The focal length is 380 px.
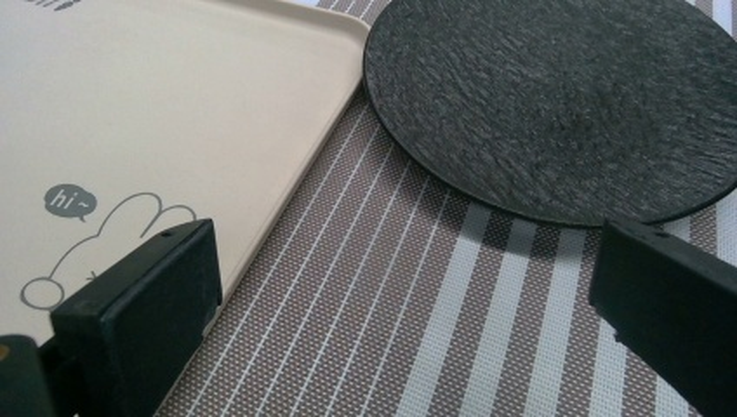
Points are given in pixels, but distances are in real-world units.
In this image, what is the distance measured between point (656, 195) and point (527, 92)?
84 millimetres

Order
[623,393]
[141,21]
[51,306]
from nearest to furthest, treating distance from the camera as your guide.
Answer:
[623,393] < [51,306] < [141,21]

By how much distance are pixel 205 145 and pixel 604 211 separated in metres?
0.207

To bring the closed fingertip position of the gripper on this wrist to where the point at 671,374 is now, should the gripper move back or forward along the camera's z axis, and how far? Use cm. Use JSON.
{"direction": "back", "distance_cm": 3.9}

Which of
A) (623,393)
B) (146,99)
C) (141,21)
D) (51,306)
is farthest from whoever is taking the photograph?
(141,21)

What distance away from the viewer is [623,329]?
3.30 inches

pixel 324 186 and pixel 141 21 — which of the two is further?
pixel 141 21

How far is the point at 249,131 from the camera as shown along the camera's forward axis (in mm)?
219

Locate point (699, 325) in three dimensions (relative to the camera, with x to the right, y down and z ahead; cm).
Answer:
(5.9, 2.1, 6.7)

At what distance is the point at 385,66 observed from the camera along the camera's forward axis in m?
0.213

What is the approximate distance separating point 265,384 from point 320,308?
0.123ft

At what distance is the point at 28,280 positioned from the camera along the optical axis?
7.04 inches

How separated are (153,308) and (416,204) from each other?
0.142 meters

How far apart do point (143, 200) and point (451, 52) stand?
194 mm

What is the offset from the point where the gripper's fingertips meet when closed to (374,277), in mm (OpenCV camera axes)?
(-6, 23, 62)

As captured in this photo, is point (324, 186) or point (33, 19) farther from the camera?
point (33, 19)

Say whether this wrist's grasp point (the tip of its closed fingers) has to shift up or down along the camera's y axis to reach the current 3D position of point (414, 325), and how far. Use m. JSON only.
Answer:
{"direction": "down", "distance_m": 0.042}

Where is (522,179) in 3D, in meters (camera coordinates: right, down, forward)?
(0.073, -0.014, 0.178)

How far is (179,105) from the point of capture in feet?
0.758

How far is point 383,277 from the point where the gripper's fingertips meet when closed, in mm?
66

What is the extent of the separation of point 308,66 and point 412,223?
12.9 cm

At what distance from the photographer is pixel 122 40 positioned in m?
0.261

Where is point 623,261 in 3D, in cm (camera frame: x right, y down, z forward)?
(5.6, 1.1, 8.2)

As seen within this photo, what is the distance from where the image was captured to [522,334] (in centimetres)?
15.9

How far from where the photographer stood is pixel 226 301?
0.547ft

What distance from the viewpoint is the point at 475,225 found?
18.5 centimetres
